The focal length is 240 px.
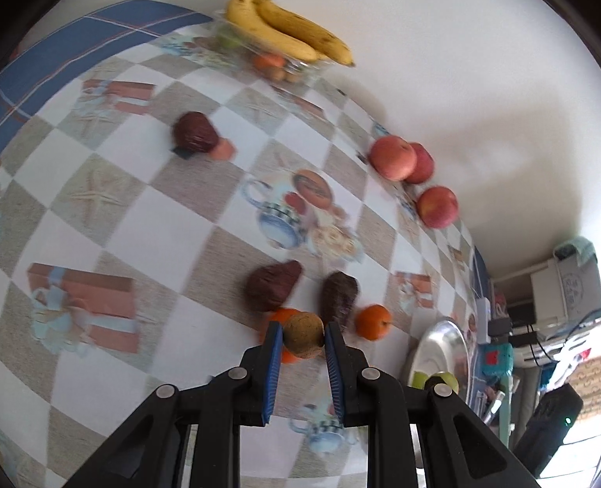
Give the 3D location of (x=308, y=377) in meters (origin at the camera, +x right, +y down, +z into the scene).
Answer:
(0.007, 0.112, 0.179)

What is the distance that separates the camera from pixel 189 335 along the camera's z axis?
0.14m

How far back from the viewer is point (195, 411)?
5.7 cm

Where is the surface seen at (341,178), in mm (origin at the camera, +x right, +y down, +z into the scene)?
(49, -79, 277)

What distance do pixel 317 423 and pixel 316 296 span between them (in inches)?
4.60

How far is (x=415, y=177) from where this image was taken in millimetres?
377

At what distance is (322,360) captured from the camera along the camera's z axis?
19.2cm

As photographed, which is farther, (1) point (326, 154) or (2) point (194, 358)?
(1) point (326, 154)

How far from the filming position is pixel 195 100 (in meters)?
0.20

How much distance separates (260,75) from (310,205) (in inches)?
8.54

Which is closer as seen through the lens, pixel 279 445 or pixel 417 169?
pixel 279 445

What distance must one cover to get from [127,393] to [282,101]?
34.1cm

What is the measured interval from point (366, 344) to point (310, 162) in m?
0.20

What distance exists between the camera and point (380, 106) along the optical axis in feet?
1.30

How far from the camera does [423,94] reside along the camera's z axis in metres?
0.34

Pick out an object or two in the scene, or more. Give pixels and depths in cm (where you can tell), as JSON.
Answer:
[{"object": "small round brown fruit", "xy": [303, 333], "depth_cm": 11.6}, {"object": "orange", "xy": [285, 318]}]

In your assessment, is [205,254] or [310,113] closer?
[205,254]

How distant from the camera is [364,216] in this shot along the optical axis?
10.99 inches
